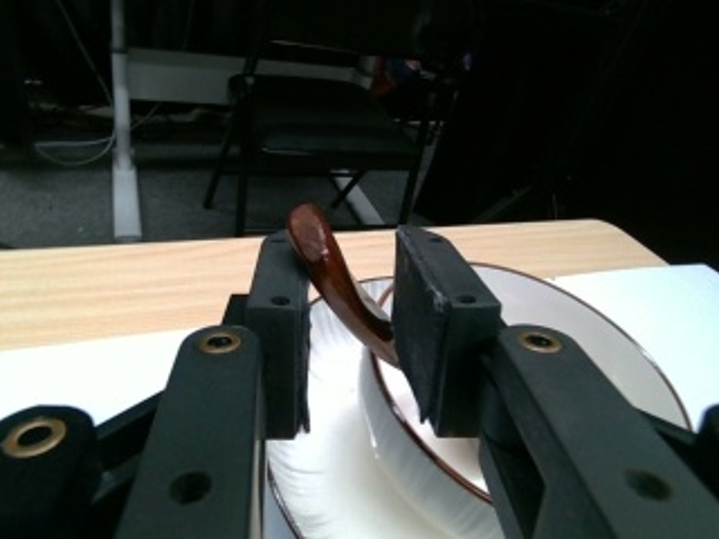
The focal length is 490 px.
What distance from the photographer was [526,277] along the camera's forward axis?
0.222m

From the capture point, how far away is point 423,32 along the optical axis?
0.943 meters

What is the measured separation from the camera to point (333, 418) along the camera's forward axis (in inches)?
8.42

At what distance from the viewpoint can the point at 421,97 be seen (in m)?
1.690

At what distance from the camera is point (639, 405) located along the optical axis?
19.0cm

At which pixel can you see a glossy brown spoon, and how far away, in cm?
(326,270), 9.4 cm

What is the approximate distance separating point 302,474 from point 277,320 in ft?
0.429

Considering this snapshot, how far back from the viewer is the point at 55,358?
0.693 ft

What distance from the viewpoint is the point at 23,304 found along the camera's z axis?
25.4cm

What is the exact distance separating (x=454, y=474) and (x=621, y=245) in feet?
1.407

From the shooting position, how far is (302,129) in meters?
1.034

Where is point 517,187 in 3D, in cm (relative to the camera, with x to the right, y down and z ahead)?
(44.0, -23.0, 140.6)

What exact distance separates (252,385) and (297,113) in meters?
1.091

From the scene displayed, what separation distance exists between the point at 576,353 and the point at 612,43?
1.191m

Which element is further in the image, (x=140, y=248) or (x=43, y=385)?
(x=140, y=248)

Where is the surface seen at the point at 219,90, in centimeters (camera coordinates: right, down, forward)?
(-41.3, -52.4, 139.6)

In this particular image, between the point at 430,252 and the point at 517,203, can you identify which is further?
the point at 517,203
